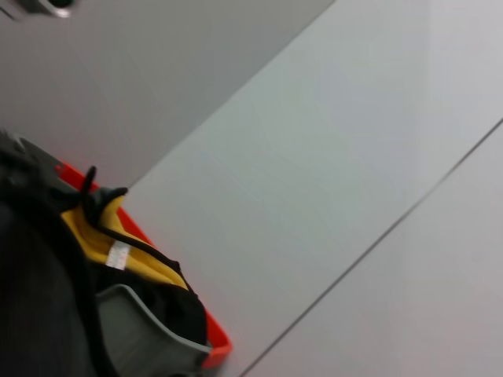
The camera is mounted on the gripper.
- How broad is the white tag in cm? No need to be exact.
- 2 centimeters
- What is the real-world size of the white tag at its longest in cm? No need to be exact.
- 3 centimeters
